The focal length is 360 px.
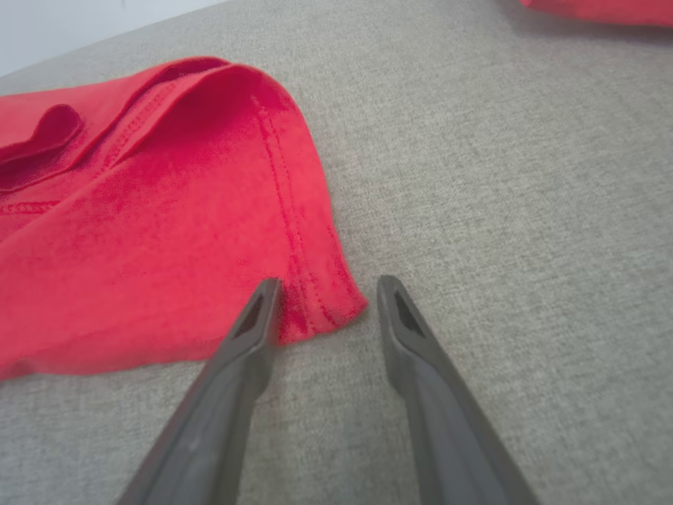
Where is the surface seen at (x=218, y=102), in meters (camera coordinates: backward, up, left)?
(-0.144, 0.059, 0.046)

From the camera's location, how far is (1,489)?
0.298ft

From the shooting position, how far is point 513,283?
0.098 meters

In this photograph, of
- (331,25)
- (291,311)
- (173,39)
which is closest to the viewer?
(291,311)

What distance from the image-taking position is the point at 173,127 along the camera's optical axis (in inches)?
5.63

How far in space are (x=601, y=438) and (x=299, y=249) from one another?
92 mm

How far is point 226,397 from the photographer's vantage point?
0.233 feet

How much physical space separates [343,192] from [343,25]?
0.441 ft

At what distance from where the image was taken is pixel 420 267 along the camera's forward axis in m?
0.106

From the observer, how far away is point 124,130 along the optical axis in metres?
0.144

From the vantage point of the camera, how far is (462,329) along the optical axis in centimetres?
9.3

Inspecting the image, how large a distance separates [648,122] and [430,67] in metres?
0.089

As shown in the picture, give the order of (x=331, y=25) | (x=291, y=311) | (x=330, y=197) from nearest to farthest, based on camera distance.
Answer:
(x=291, y=311) → (x=330, y=197) → (x=331, y=25)

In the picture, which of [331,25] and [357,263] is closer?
[357,263]

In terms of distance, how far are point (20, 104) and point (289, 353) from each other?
0.594 feet

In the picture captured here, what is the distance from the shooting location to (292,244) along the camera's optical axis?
0.117m

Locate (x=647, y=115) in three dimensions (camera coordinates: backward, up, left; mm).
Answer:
(-127, 50, -113)

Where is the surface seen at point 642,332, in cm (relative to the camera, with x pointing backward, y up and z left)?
(-8.5, -2.0, -7.6)

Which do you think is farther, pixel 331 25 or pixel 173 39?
pixel 173 39

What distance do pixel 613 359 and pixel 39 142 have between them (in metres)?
0.215

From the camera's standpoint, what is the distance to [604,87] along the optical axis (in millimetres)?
140

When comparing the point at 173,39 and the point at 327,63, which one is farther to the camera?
the point at 173,39

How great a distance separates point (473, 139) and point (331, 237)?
6.6 centimetres
